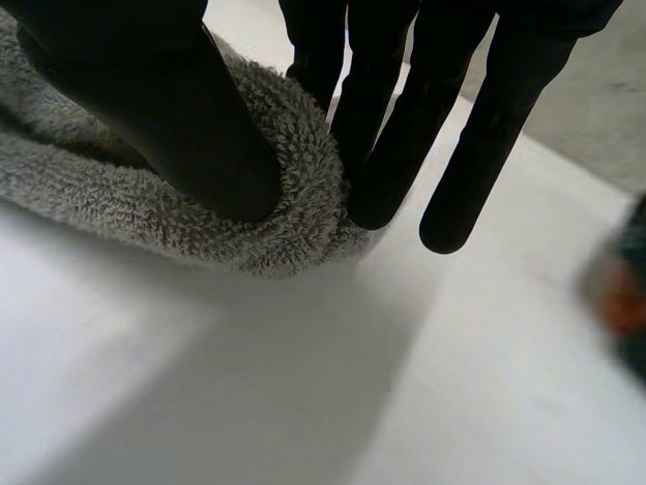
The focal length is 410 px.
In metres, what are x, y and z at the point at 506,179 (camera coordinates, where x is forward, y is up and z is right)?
(0.387, 0.060, 0.175)

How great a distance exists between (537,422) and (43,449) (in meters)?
0.18

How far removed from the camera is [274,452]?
12.7 cm

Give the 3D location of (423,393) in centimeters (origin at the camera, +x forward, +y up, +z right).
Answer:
(16.6, -6.1, 4.1)

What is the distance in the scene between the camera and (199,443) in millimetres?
121

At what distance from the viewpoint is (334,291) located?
0.19 m

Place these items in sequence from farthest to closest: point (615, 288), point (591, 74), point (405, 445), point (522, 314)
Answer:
point (591, 74)
point (615, 288)
point (522, 314)
point (405, 445)

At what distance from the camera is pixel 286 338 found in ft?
0.53

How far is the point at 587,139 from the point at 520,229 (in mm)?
358

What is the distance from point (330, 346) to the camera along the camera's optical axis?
0.17m

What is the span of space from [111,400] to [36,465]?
0.02 metres

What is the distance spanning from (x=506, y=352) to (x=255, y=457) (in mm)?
138

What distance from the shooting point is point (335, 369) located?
15.8 centimetres

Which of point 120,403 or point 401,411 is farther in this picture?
point 401,411

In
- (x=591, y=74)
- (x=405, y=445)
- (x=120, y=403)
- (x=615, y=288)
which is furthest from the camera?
(x=591, y=74)

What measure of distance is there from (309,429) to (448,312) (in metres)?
0.10

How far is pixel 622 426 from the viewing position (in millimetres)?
195

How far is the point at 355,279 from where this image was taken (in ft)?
0.66

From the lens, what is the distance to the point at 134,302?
147mm

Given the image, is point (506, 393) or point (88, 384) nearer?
point (88, 384)

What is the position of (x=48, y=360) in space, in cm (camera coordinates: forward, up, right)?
(12.2, -3.6, -8.3)

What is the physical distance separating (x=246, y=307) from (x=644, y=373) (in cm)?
22.7

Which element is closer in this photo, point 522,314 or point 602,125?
point 522,314
